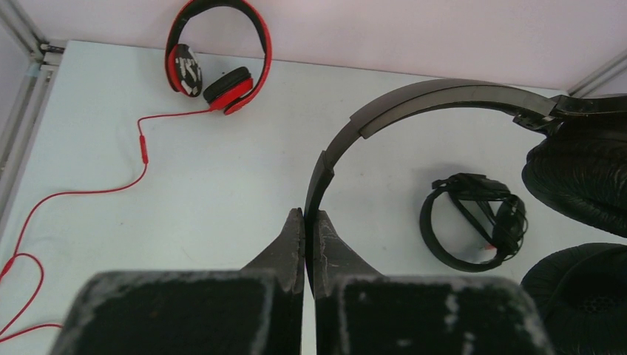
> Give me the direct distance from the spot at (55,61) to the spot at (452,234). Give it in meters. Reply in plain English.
The spot at (55,61) and the spot at (452,234) are 0.774m apart.
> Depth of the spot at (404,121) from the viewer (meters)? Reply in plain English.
The distance between the lens and the spot at (404,121) is 0.647m.
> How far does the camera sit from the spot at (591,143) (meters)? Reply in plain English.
From where the picture was taken, the spot at (591,143) is about 0.113m away.
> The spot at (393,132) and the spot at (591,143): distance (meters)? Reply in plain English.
A straight line from the spot at (393,132) to the spot at (591,143) would be 0.526m long.
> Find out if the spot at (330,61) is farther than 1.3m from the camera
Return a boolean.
False
